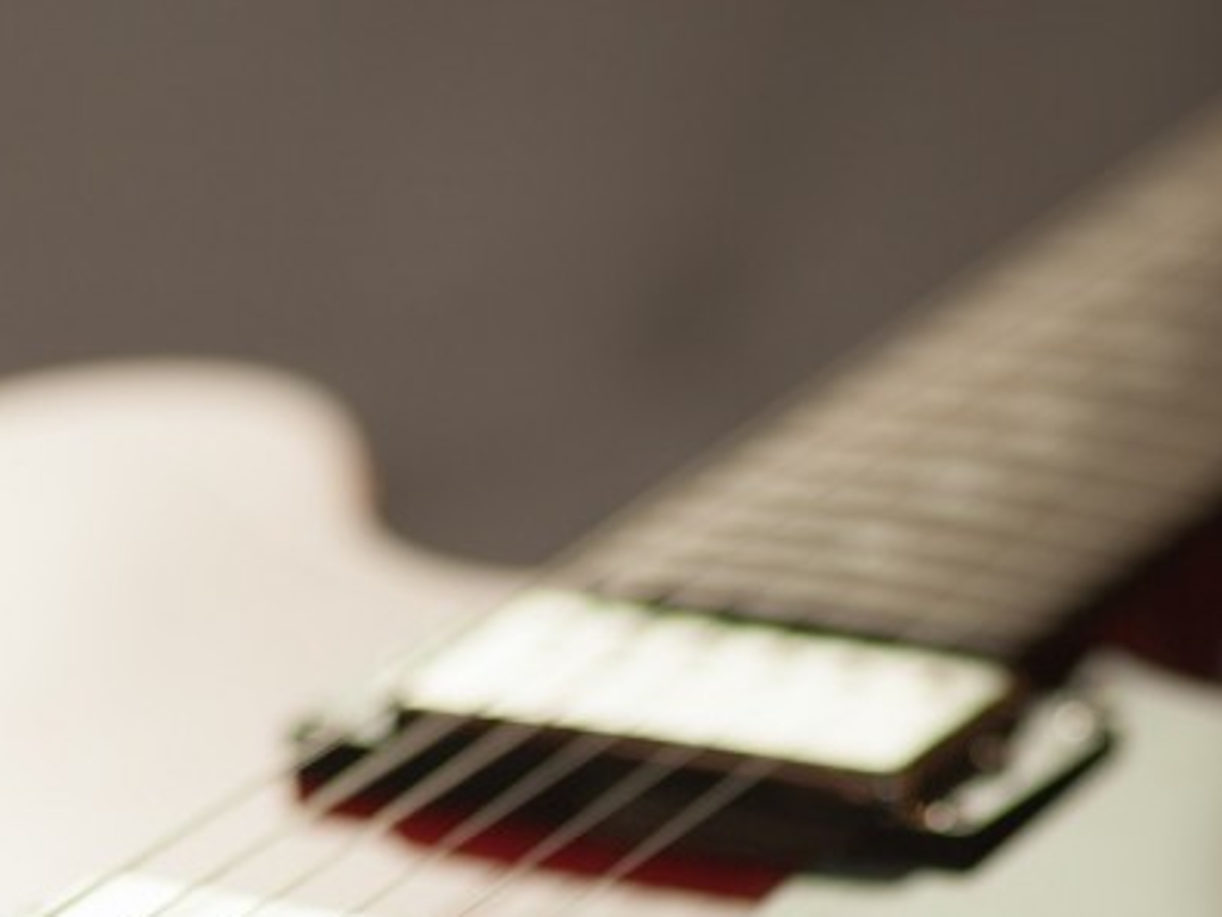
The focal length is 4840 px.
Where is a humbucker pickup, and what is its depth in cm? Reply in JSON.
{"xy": [720, 724], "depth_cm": 58.9}
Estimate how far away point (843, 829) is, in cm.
57.0
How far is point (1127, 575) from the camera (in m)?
0.67
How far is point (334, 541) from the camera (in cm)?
70.5
